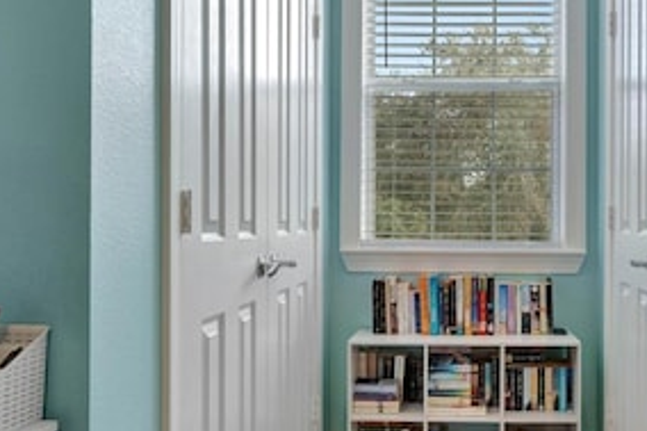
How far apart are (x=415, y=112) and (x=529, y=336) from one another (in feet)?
3.51

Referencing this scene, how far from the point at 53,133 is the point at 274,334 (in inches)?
47.6

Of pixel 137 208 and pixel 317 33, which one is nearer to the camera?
pixel 137 208

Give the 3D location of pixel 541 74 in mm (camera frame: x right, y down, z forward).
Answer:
(941, -611, 3165)

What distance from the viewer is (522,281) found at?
311 centimetres

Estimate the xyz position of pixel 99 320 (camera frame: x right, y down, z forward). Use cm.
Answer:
(-35, 17, 129)

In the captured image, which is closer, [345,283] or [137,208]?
[137,208]

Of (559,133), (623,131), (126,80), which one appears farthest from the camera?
(559,133)

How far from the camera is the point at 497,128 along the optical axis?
3.20 metres

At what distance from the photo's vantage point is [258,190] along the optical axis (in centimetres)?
217

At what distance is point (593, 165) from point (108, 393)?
7.73 ft

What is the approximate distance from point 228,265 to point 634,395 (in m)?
1.44

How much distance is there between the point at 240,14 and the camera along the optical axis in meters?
2.01

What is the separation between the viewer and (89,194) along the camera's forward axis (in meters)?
1.27

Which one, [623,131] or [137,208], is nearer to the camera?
[137,208]

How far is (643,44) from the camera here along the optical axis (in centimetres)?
230

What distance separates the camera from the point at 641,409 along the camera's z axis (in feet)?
7.54

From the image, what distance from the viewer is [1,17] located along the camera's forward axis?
4.27 ft

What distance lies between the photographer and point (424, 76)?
3253 mm

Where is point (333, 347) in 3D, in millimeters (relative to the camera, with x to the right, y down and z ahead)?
(55, 560, 3238)

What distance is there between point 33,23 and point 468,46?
225 cm

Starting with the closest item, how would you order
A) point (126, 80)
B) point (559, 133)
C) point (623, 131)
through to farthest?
point (126, 80) < point (623, 131) < point (559, 133)

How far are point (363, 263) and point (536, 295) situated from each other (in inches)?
29.1
